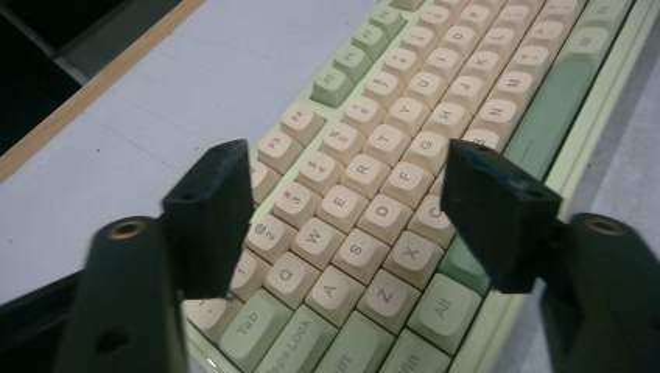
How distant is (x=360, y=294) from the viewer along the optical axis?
0.423 ft

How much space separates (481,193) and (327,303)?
0.069m

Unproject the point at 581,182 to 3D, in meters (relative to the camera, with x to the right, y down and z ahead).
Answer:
(0.113, -0.002, 0.151)

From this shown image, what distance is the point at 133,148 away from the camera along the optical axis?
0.269 metres

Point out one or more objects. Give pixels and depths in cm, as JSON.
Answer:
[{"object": "letter keys", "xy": [366, 205], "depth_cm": 14.7}]

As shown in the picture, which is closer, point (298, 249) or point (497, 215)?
point (497, 215)

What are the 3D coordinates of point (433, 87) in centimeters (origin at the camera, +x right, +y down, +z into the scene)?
(5.1, -4.9, 16.6)

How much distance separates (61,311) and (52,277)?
207 millimetres

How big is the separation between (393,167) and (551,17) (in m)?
0.114

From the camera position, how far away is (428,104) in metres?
0.165

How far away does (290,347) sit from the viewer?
12.1cm

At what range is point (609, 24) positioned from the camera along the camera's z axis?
0.159m

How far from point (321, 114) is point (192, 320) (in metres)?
0.116

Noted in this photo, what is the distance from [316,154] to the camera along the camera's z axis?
0.522ft

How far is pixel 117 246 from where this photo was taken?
0.068 m

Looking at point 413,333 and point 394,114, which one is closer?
point 413,333

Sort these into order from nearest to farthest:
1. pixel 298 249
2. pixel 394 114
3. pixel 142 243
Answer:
pixel 142 243 < pixel 298 249 < pixel 394 114

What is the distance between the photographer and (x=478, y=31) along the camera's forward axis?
180 millimetres
